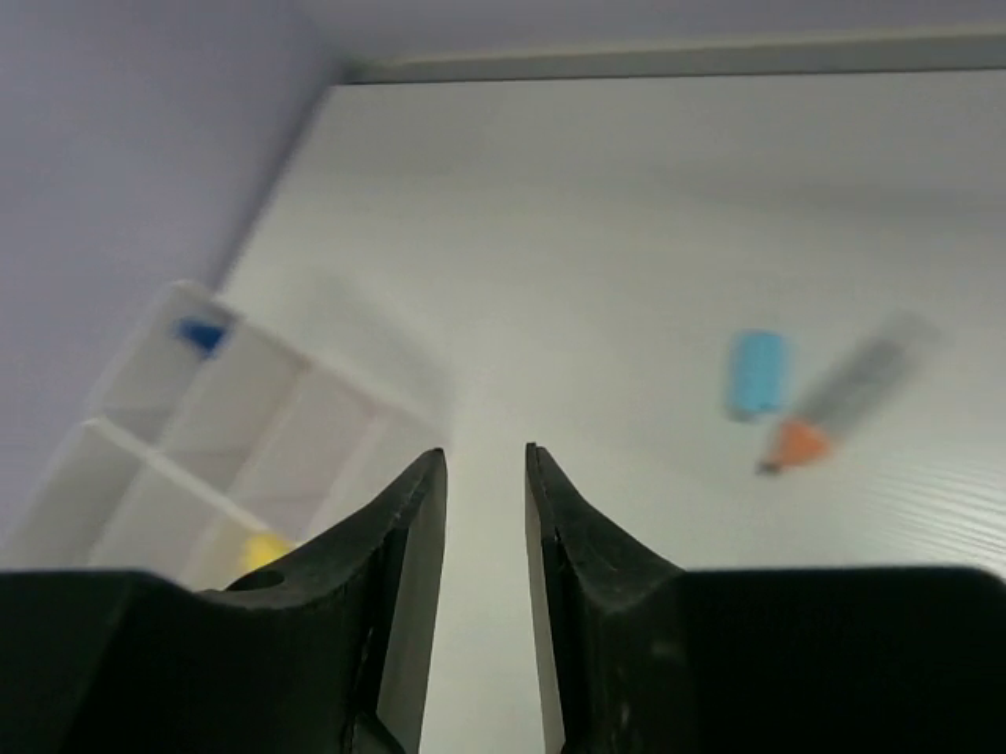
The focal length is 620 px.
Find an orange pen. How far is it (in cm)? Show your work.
Pixel: (888, 357)
Endpoints: (765, 472), (926, 322)
Size in pixels = √((926 - 765)² + (472 - 322)²) = 220 px
Actual size ≈ 10.5 cm
Distance from the camera = focal length · actual size / size in pixels = 620 · 10.5 / 220 = 29.6 cm
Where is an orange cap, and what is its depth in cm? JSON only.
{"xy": [802, 443], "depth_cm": 29.8}
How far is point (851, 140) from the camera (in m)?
0.35
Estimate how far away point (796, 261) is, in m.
0.34
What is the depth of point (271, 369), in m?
0.38
